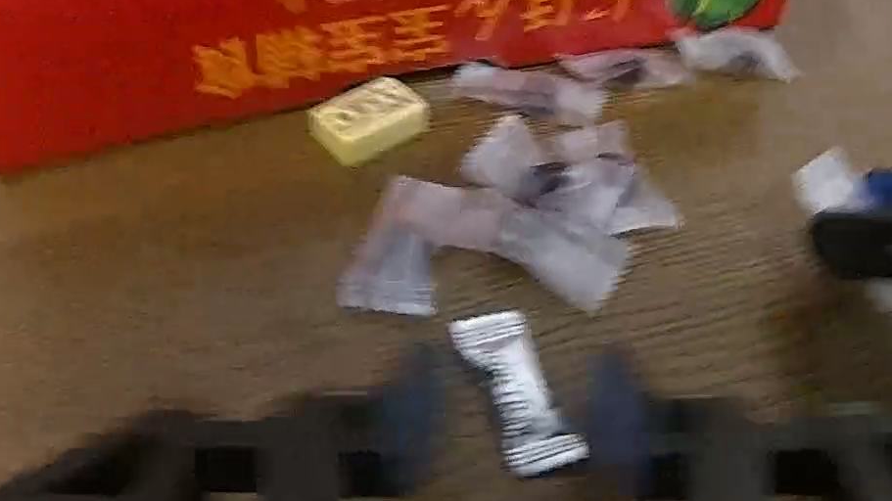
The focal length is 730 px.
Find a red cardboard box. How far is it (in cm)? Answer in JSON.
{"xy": [70, 61], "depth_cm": 19.4}
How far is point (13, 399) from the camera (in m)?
0.151
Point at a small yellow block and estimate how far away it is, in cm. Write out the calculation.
Pixel: (379, 113)
Endpoints: (321, 143), (418, 95)
Size in pixels = sqrt((418 - 321)^2 + (143 - 95)^2) = 108 px
Physical size ≈ 3.6 cm
Distance from the camera = focal length * physical size / size in pixels = 730 * 3.6 / 108 = 24.3 cm
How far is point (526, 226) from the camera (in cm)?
20.0
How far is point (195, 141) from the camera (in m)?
0.230
